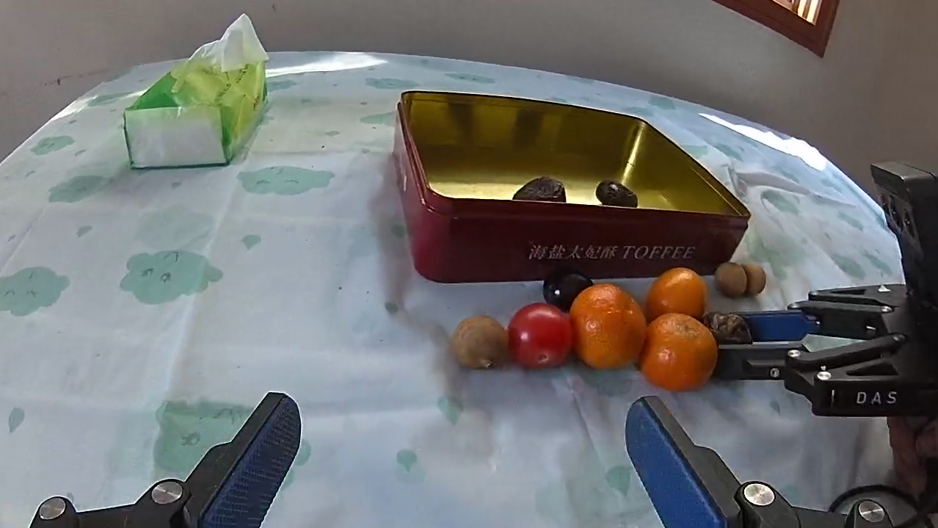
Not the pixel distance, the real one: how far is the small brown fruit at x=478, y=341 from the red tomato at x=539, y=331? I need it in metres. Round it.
About 0.03 m, straight-line.

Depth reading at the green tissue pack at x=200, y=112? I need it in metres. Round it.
The depth is 0.28 m.

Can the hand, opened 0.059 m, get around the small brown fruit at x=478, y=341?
yes

